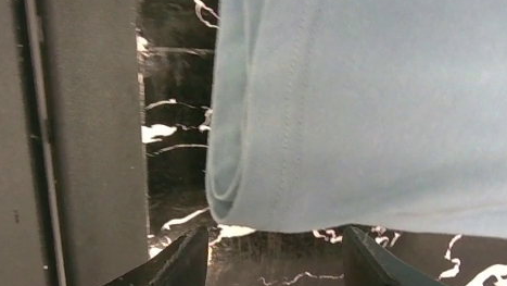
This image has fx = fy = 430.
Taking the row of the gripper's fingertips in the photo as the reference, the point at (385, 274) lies below it.
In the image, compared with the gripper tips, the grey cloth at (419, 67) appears higher.
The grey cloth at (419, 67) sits 10.4cm from the gripper's fingertips.
